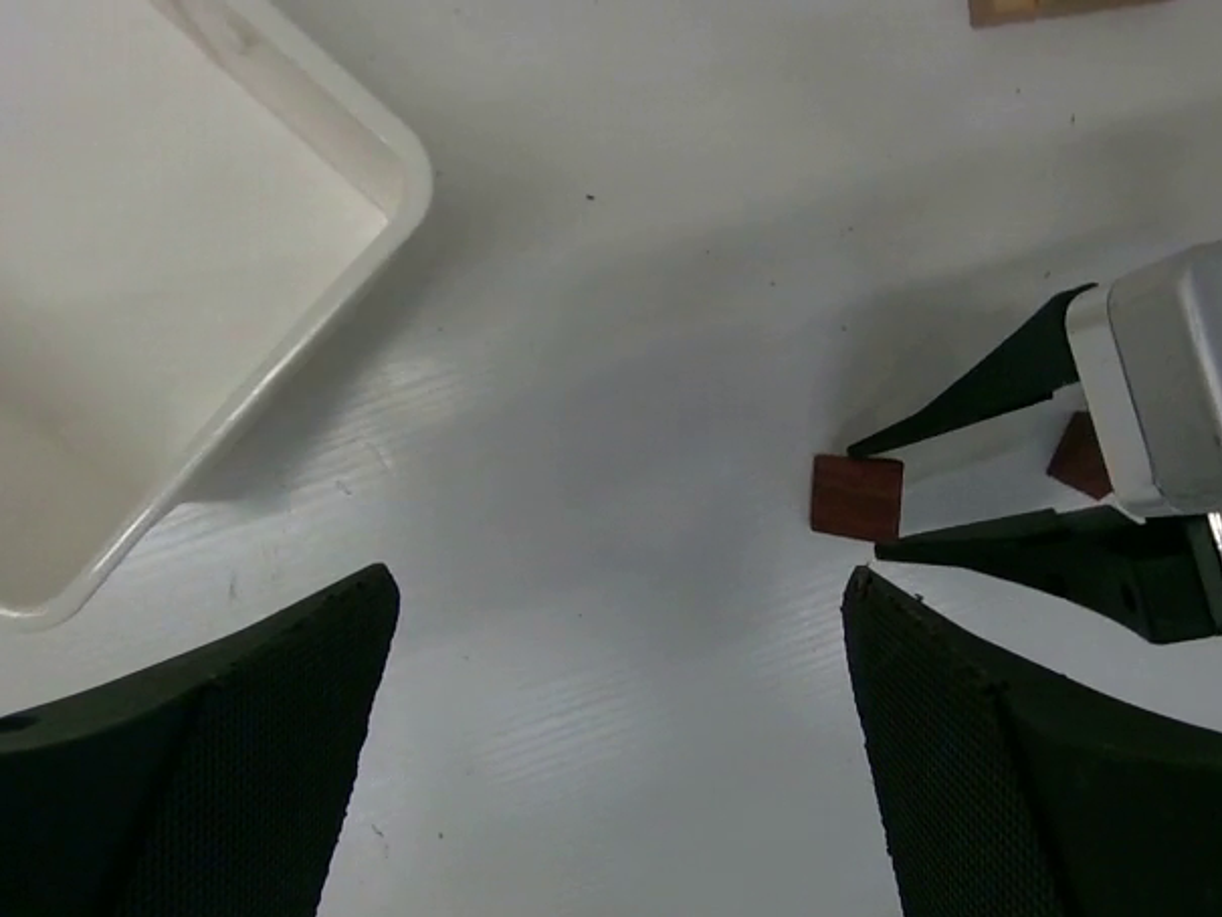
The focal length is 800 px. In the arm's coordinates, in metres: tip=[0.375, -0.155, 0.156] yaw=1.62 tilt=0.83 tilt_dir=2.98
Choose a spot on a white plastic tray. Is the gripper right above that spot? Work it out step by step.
White plastic tray: at (209, 190)
Where the gripper would land: (544, 509)
Offset right in the image ≈ -0.107 m
Offset up in the image ≈ 0.102 m
Image right, in the arm's axes = (cos(yaw), sin(yaw)) = (cos(1.62), sin(1.62)) = (-0.049, 0.999)
Image up, in the arm's axes = (-sin(yaw), cos(yaw)) = (-0.999, -0.049)
Move = offset right × image right + offset up × image up = -0.107 × (-0.049, 0.999) + 0.102 × (-0.999, -0.049) = (-0.097, -0.112) m
New position = tip + move = (0.375, -0.155) + (-0.097, -0.112) = (0.278, -0.267) m
Length of the move = √((-0.097)² + (-0.112)²) = 0.148 m
Lined up (within 0.02 m)? 0.148 ≥ 0.02, so no
